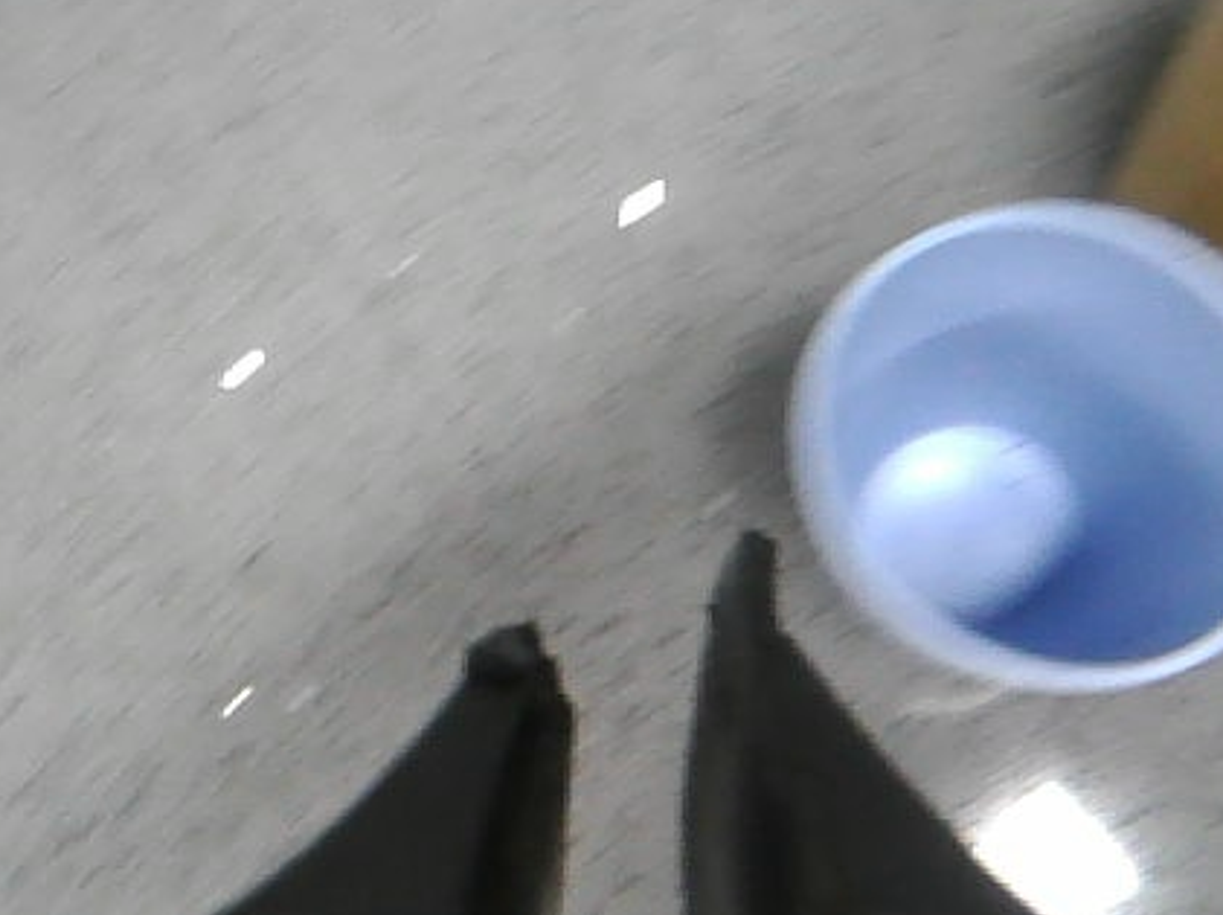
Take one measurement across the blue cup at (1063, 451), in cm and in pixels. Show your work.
Real size ≈ 7.6 cm
Opposite edges: (1063, 201), (1063, 689)
Apparent size = 689 - 201 = 488 px
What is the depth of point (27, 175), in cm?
36.7
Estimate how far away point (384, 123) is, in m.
0.362
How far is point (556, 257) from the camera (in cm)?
34.9
